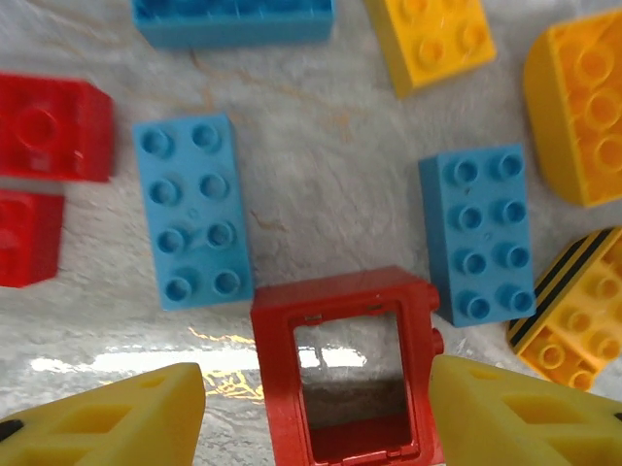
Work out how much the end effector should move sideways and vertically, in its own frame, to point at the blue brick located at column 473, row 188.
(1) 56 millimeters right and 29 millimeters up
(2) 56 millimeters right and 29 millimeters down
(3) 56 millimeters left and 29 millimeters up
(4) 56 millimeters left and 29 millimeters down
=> 1
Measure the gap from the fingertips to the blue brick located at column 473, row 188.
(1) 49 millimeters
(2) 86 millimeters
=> 2
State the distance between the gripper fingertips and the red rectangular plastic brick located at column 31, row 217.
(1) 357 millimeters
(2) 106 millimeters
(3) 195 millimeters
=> 2
